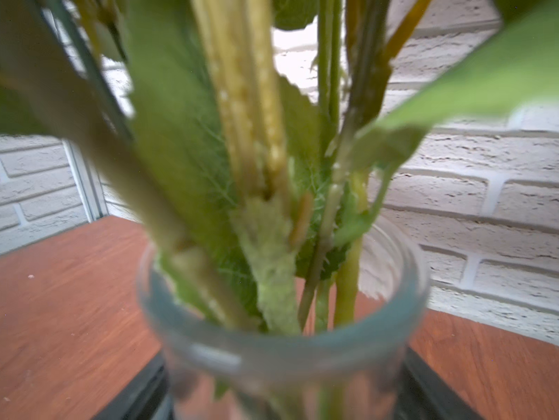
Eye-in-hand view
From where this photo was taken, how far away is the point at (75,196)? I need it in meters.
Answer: ~0.585 m
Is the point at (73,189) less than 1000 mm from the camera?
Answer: yes
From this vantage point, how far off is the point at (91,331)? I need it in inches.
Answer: ~11.2 in
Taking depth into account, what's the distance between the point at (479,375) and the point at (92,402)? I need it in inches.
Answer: ~14.3 in
